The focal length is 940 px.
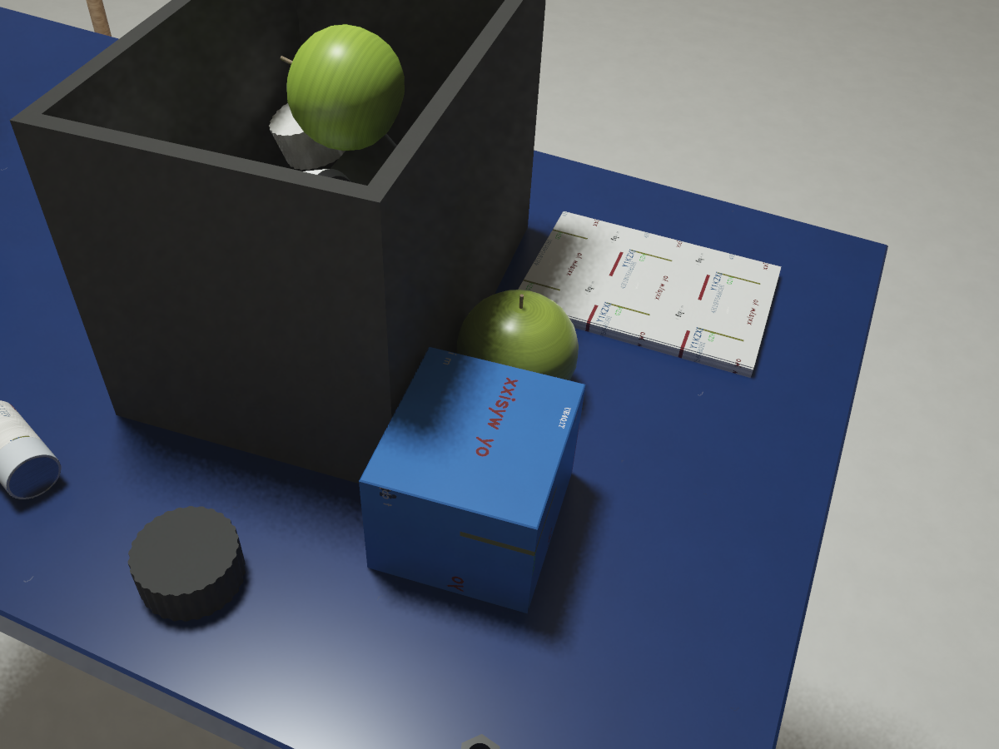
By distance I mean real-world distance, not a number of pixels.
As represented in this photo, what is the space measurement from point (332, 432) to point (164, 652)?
15.3 centimetres

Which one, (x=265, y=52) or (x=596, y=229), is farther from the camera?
(x=596, y=229)

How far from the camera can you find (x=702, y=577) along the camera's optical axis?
1.839 ft

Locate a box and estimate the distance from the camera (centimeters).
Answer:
(471, 478), 50.1 centimeters

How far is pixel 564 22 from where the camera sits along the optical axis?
3.108 m

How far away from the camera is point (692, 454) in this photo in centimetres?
62.8

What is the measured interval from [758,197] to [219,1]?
202.3 cm

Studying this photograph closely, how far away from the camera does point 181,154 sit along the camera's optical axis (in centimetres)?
46.0

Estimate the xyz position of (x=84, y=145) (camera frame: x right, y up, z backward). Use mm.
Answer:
(-207, 114, -471)

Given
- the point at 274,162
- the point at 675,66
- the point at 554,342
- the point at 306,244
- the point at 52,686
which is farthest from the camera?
the point at 675,66

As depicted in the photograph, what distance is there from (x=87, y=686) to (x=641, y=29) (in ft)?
8.377

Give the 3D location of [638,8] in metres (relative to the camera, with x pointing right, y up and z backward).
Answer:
(0.470, 1.242, -3.204)

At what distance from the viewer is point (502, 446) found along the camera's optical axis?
1.698 ft

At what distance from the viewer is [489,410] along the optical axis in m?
0.536

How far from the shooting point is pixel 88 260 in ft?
1.740

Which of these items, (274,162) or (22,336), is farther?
(274,162)

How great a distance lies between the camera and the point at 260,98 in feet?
2.274

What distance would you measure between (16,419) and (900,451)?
1.657 meters

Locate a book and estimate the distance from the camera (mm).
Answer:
(656,291), 731 mm
